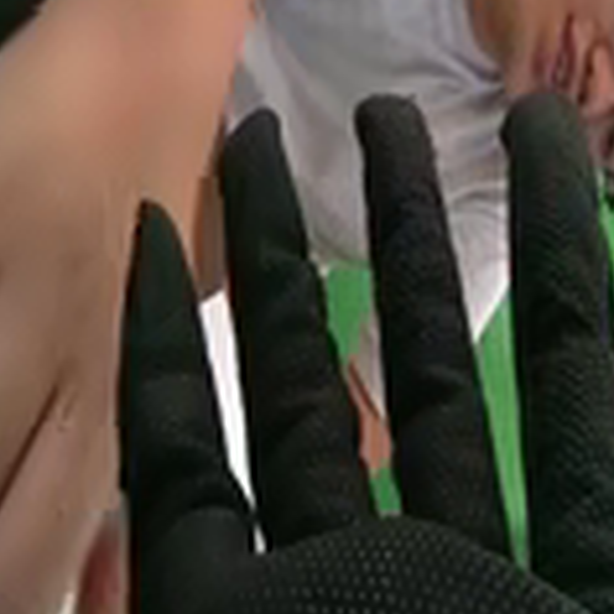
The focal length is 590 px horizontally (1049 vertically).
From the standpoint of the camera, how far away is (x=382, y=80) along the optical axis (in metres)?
0.715

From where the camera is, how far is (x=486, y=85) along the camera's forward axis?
0.683 metres

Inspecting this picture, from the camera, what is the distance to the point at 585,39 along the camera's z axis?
54.0cm

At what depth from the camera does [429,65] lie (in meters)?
0.693
